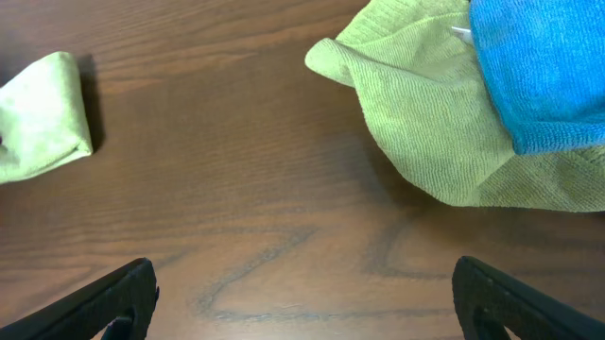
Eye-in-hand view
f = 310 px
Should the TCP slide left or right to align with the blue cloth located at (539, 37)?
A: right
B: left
A
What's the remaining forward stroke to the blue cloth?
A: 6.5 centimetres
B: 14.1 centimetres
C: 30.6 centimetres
B
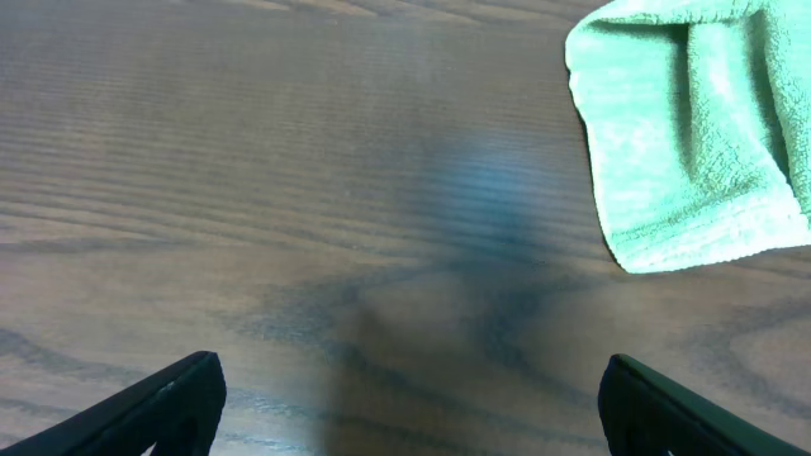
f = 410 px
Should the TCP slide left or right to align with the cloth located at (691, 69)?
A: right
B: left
A
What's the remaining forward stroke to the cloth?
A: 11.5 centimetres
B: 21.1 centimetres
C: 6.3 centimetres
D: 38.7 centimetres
B
